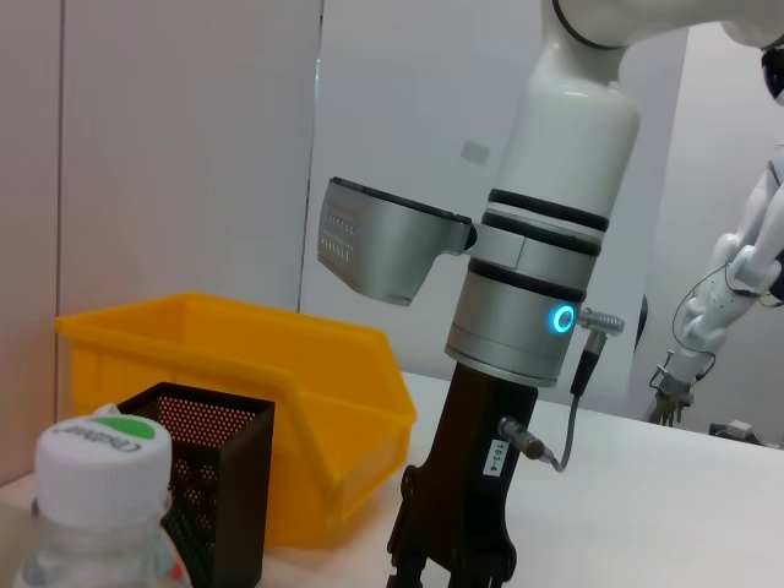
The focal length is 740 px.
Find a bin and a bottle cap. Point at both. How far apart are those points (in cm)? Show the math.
Bin: pixel (331, 376), depth ≈ 57.8 cm
Bottle cap: pixel (104, 464), depth ≈ 17.5 cm
Gap across the image ≈ 3.3 cm
Depth gap = 57.8 - 17.5 = 40.3 cm
Distance = sqrt(gap across the image^2 + depth gap^2) = sqrt(3.3^2 + 40.3^2) = 40.4 cm
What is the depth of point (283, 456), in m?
0.455
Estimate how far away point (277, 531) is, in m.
0.474
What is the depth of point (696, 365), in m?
1.906
